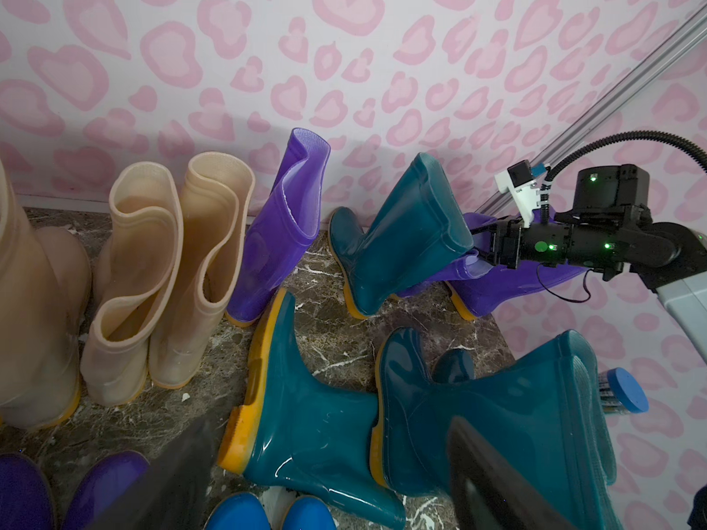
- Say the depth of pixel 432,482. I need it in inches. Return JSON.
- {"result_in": 15.0}
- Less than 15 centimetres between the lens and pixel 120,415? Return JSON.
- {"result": false}
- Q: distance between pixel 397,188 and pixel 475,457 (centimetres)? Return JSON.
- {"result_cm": 42.8}
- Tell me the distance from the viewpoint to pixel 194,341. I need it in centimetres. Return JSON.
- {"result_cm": 24.2}
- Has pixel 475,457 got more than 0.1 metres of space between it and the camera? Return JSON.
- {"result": false}
